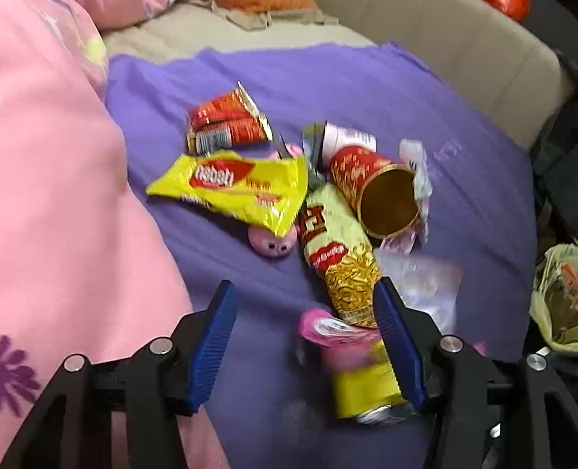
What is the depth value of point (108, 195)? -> Around 129 mm.
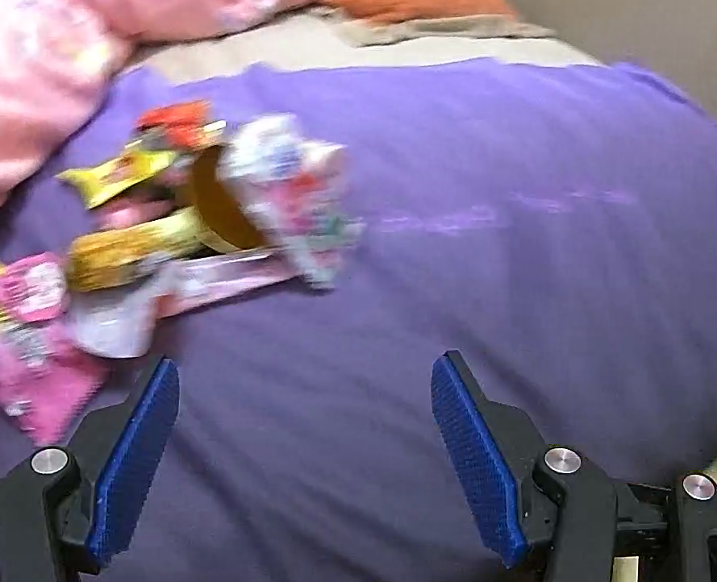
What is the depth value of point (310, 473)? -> Around 219 mm.
